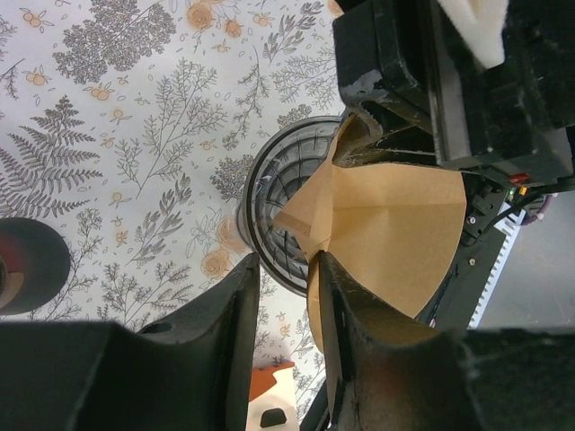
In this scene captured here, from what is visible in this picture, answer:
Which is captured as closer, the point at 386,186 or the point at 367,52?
the point at 367,52

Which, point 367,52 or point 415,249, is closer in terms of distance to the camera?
point 367,52

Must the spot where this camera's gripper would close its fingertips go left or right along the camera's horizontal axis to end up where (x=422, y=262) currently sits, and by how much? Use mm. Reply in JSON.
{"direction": "right", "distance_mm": 71}

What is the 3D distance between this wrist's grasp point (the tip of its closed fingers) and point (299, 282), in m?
0.052

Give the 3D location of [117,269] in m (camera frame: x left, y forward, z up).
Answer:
(0.179, 0.357, -0.054)

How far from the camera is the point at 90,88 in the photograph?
365 millimetres

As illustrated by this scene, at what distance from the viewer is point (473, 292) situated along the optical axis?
46.0cm

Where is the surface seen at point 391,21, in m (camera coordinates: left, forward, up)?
(-0.020, 0.071, 0.040)

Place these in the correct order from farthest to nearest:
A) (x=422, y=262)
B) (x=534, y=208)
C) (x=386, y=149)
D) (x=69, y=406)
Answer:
(x=534, y=208)
(x=422, y=262)
(x=386, y=149)
(x=69, y=406)

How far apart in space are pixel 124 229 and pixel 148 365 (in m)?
0.367

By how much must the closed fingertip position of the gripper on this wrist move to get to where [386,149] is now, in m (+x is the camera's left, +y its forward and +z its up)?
(-0.043, 0.004, 0.049)

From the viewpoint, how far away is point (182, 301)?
1.217 ft

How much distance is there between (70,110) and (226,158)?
16.5 cm

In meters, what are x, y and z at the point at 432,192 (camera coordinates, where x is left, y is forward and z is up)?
(-0.078, 0.195, 0.013)

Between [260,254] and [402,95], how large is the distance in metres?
0.126

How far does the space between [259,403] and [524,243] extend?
20.45 inches

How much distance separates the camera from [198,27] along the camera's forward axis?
399 millimetres

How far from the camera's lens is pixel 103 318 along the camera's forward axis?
1.149ft

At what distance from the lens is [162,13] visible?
0.390 m

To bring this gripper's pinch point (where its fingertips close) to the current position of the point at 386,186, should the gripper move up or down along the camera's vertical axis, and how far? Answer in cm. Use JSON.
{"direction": "up", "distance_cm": 3.7}

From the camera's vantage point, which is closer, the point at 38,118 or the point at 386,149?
the point at 386,149

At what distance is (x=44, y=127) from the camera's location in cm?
35.0

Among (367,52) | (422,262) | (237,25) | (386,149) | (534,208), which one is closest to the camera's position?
(367,52)

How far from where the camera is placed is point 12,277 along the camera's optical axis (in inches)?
10.03

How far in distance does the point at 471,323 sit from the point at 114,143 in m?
0.480

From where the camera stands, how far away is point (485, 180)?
1.525ft

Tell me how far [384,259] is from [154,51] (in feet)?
1.130
